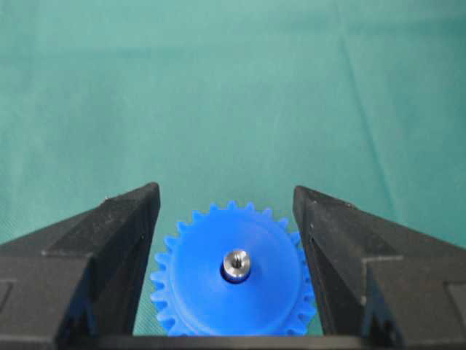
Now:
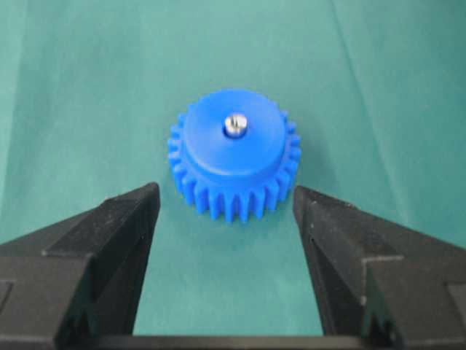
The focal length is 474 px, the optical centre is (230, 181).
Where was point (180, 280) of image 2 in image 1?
out of view
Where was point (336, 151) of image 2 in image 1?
hidden
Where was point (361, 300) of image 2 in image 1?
on the gripper
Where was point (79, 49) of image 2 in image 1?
[47, 135]
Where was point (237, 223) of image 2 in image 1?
out of view
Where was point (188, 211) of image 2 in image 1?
out of view
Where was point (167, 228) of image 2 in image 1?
out of view
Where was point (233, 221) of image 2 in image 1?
out of view
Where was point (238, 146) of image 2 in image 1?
[240, 296]
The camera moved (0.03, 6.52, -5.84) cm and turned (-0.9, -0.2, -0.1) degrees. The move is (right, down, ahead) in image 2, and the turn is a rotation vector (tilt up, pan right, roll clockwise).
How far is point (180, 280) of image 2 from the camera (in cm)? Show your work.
Same point in image 1: out of view, so can't triangulate
Estimated depth ≈ 27.2 cm
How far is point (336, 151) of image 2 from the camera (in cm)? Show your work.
Same point in image 1: hidden, so can't triangulate
Estimated depth ≈ 31.1 cm
